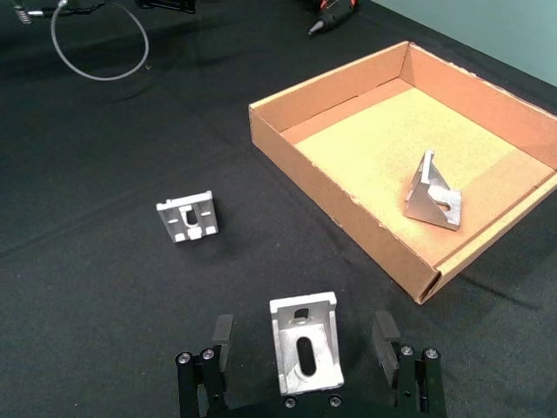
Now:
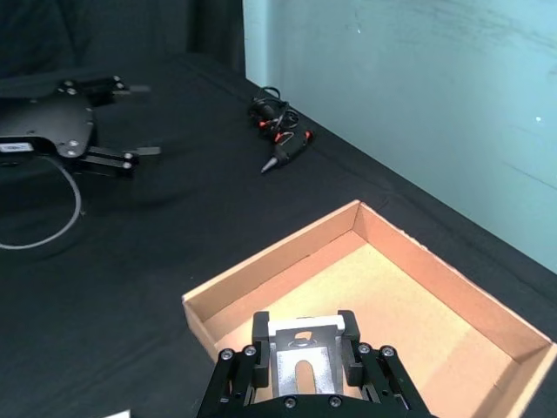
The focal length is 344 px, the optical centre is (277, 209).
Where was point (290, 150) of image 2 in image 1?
[336, 13]
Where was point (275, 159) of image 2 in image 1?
[322, 22]
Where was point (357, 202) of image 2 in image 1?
[406, 43]
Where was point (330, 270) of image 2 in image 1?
[379, 106]
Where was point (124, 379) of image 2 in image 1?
[204, 175]
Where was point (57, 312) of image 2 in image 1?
[140, 134]
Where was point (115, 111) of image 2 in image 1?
out of view
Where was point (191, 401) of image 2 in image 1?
[261, 190]
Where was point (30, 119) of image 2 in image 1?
out of view
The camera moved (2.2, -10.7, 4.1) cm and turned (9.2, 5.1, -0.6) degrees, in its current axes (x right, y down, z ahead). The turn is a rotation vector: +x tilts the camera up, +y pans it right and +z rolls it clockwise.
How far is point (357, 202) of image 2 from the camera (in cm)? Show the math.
Same point in image 1: (406, 43)
Lens distortion: small
Corrected for the turn = (406, 43) rotated by (-9.2, -5.1, 0.6) degrees = (367, 111)
Disparity in y = 111 - 202 = -91 px
Pixels from centre = 111 - 209 = -98 px
Depth = (focal length * move down - pixels from centre * move ahead) / disparity = (344 * (-10.7) - (-98) * 4.1) / (-91) = (-3680.8 - (-401.8)) / (-91) = -3279 / (-91) = 36.0 cm
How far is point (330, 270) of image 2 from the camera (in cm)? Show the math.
Same point in image 1: (379, 106)
Lens distortion: small
Corrected for the turn = (379, 106) rotated by (-9.2, -5.1, 0.6) degrees = (344, 166)
Disparity in y = 166 - 270 = -104 px
Pixels from centre = 166 - 209 = -43 px
Depth = (focal length * move down - pixels from centre * move ahead) / disparity = (344 * (-10.7) - (-43) * 4.1) / (-104) = (-3680.8 - (-176.3)) / (-104) = -3504.5 / (-104) = 33.7 cm
